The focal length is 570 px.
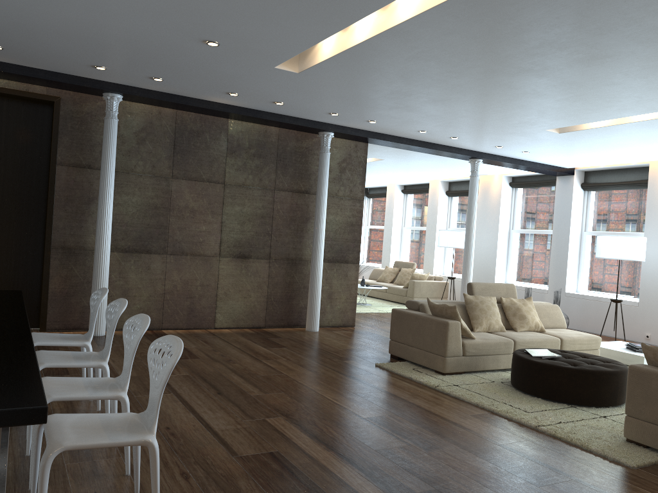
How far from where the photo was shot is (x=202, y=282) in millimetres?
7729

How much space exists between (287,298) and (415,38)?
472 cm

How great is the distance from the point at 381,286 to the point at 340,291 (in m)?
3.55

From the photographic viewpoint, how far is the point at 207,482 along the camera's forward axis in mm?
3052

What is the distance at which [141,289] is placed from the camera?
7340 mm

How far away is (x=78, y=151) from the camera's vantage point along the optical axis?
690 cm

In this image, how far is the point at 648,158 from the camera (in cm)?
903

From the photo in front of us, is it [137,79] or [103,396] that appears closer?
[103,396]

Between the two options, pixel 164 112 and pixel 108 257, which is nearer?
pixel 108 257

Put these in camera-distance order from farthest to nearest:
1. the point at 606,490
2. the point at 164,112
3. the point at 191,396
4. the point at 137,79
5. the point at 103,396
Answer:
the point at 164,112 > the point at 137,79 > the point at 191,396 > the point at 606,490 > the point at 103,396

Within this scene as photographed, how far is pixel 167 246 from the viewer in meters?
7.48

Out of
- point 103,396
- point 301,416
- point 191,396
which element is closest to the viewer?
point 103,396

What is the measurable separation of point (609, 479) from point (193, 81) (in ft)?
17.7

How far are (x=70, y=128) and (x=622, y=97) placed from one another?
6.17 metres

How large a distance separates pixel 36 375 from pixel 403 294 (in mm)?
10853

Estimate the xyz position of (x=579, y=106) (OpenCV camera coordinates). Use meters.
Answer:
(2.75, -1.53, 6.25)

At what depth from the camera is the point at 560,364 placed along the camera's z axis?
5.19 m

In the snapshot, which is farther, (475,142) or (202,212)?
(475,142)

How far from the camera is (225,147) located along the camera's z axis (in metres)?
7.80

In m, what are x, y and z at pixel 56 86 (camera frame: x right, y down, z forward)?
(-3.17, -1.86, 6.63)

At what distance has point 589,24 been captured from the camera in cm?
402

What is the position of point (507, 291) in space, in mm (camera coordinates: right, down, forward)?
(2297, 573, 7314)

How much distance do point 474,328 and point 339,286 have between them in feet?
8.80
